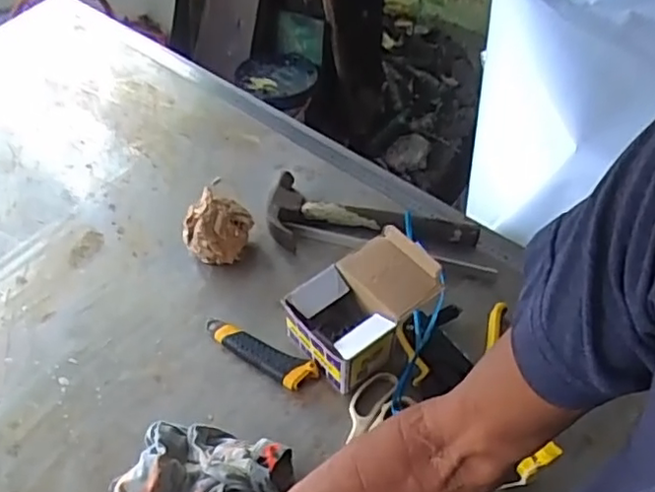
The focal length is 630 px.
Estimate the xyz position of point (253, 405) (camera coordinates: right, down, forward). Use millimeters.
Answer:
(-88, 190, 711)

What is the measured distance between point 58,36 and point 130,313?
0.555m

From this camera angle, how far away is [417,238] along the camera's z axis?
87.4 centimetres

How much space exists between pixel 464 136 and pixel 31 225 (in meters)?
1.430

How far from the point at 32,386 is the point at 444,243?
0.558 meters

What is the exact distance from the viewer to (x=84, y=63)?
1085 mm

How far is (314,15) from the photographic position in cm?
185.2

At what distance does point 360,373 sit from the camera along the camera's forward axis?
0.718 m

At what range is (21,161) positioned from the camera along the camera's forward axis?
0.969 meters

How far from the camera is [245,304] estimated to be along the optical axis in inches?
32.03

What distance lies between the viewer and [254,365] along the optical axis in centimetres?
74.4

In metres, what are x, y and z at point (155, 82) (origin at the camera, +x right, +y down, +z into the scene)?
(-0.291, -0.261, 1.103)

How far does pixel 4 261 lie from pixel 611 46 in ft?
3.715

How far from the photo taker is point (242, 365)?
74.9 centimetres

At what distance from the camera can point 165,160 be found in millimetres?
974

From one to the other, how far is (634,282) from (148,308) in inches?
25.69

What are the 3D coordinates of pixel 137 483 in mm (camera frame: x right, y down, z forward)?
(-197, 246, 610)
